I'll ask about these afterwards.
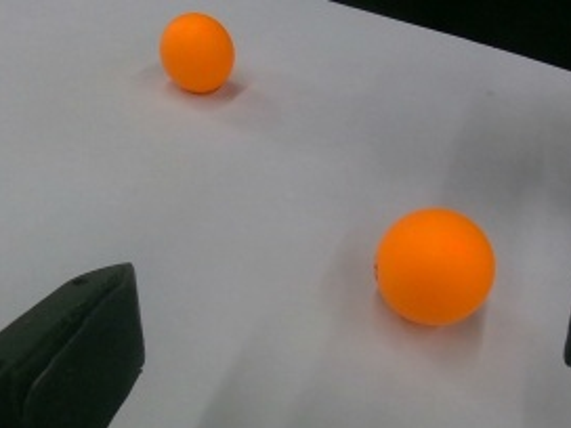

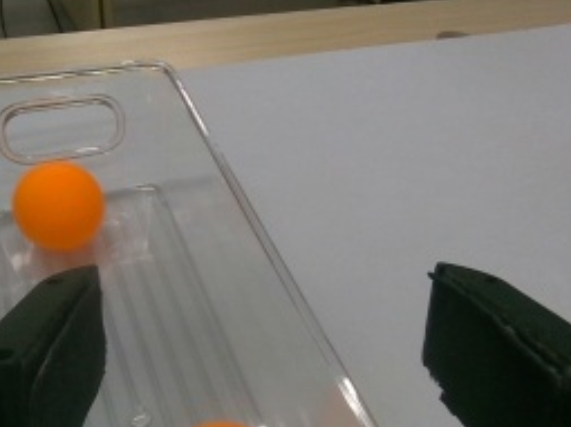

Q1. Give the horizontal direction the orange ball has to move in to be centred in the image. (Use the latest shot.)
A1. Right.

